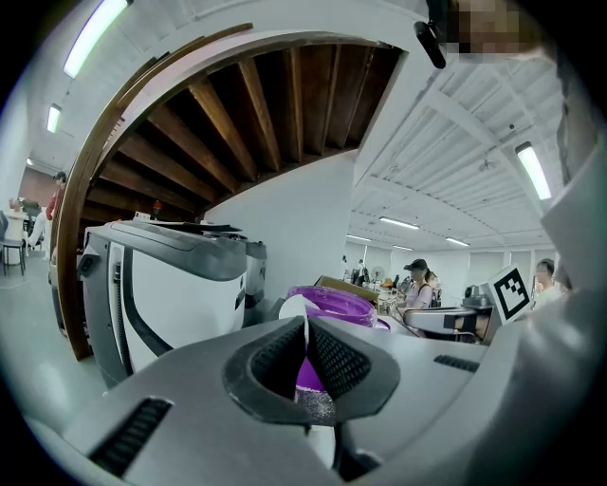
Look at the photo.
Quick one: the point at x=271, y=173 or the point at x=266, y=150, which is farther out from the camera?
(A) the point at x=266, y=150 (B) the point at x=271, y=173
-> B
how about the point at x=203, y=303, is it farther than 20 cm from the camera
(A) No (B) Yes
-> B
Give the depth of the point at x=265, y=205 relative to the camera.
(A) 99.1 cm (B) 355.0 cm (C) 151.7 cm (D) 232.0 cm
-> C
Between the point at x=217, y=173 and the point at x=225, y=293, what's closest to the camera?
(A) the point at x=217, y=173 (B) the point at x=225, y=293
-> B
